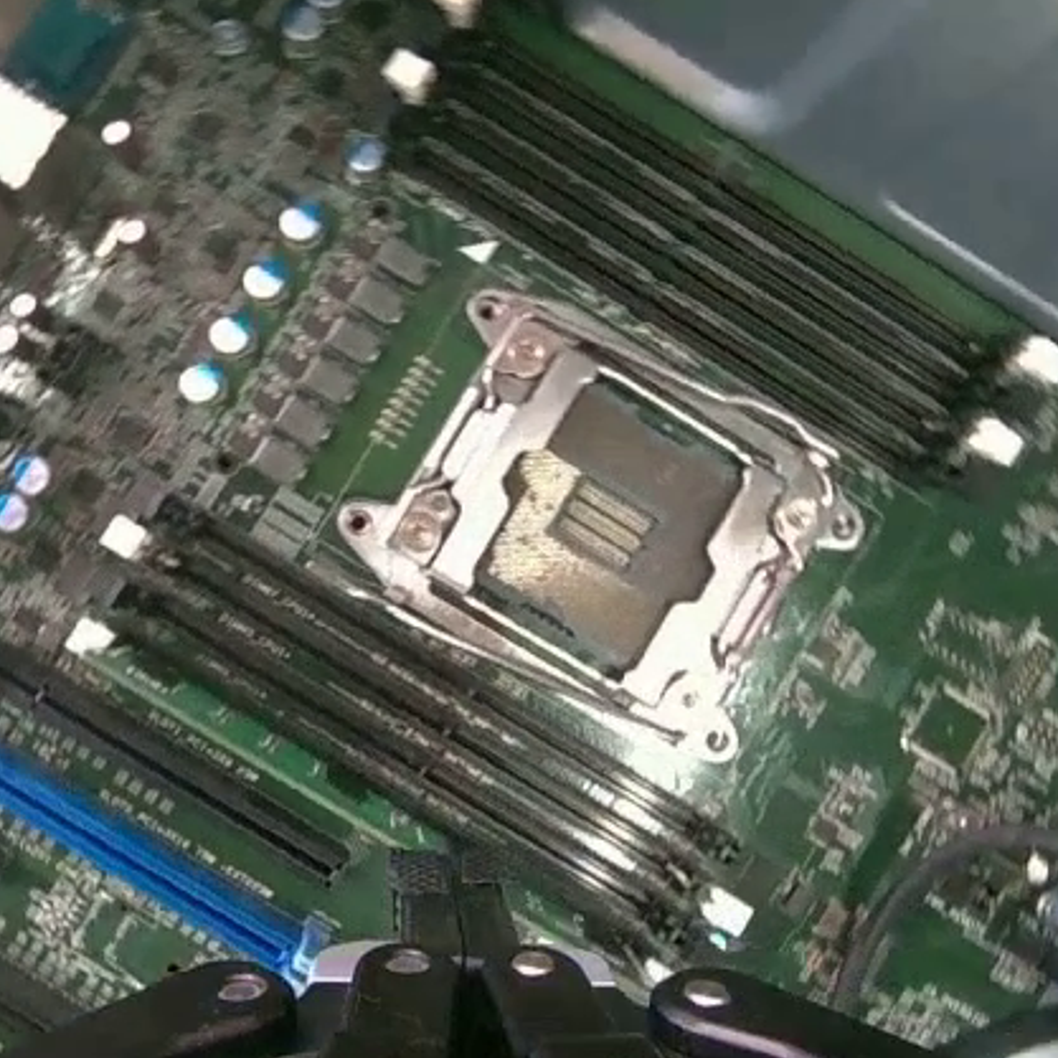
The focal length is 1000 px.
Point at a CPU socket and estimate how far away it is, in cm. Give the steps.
Position in the image: (607, 523)
Opposite edges: (527, 676), (674, 367)
Size in pixels = sqrt((674 - 527)^2 + (676 - 367)^2) = 342 px
Real size ≈ 7.6 cm
Depth = focal length * real size / size in pixels = 1000 * 7.6 / 342 = 22.2 cm
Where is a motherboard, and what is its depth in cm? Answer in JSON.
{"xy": [427, 452], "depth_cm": 22.4}
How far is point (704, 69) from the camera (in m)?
0.22
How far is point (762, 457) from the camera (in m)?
0.23
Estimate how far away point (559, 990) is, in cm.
9.7
